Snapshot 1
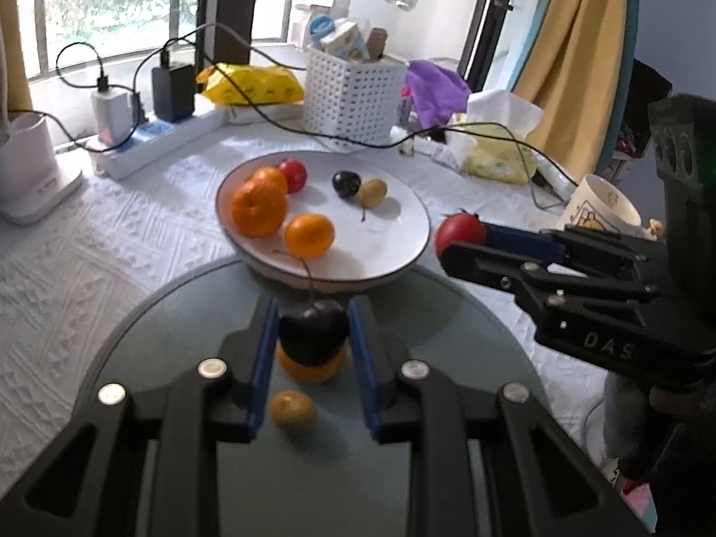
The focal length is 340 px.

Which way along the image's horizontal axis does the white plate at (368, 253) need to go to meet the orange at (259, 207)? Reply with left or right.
left
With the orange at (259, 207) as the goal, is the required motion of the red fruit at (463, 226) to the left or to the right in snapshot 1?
left
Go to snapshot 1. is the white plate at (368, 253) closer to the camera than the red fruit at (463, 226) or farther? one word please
farther
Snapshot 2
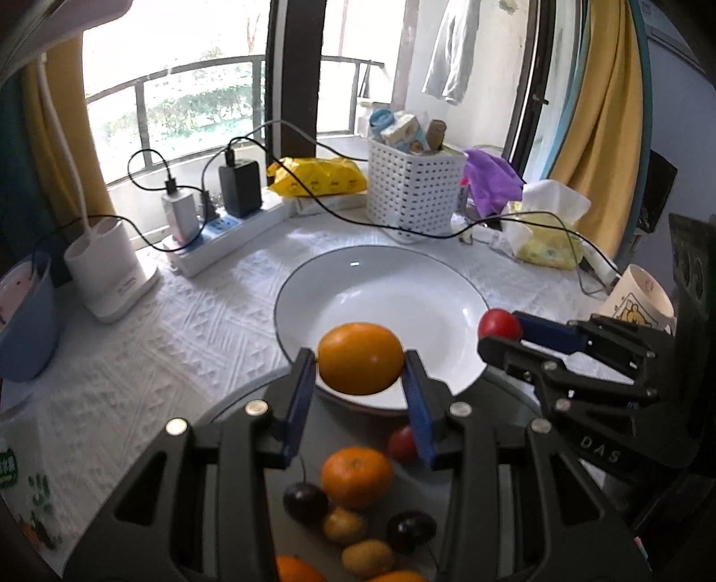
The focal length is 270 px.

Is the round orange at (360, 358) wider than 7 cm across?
no
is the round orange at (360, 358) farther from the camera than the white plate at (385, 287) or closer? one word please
closer
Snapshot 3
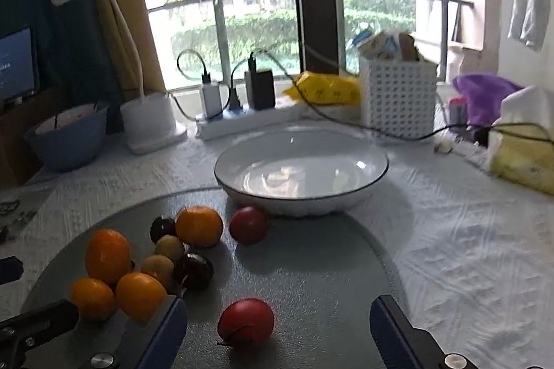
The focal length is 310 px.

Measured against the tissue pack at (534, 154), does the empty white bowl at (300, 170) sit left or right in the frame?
left
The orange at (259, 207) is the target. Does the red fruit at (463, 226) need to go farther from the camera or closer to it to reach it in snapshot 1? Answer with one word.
farther
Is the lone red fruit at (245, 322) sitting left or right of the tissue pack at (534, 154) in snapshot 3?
left
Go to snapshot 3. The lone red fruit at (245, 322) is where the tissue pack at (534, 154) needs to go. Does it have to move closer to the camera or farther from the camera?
closer
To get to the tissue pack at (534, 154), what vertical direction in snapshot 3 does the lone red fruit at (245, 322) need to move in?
up
